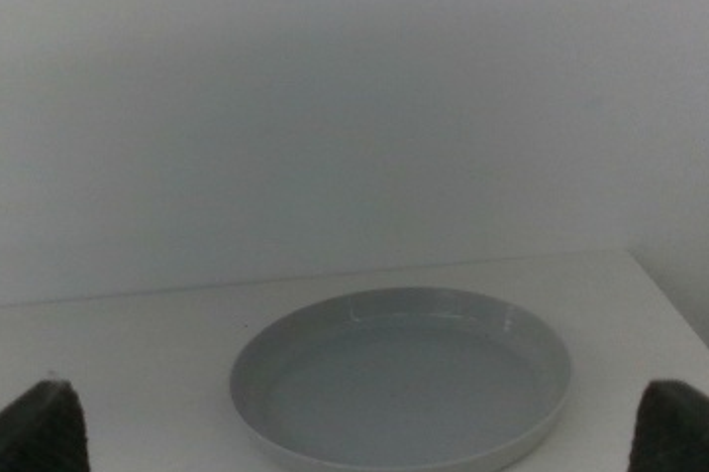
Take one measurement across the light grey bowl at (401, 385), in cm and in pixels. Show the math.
True size: about 18.0 cm
Opposite edges: (230, 389), (565, 389)
Size in pixels = 565 - 230 = 335 px
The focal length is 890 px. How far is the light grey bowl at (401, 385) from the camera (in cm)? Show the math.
Depth = focal length * true size / size in pixels = 890 * 18.0 / 335 = 47.8 cm
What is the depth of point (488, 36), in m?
0.594
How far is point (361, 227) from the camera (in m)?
0.643
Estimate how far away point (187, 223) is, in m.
0.643
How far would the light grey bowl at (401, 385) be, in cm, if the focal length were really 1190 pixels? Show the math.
Depth = focal length * true size / size in pixels = 1190 * 18.0 / 335 = 63.9 cm
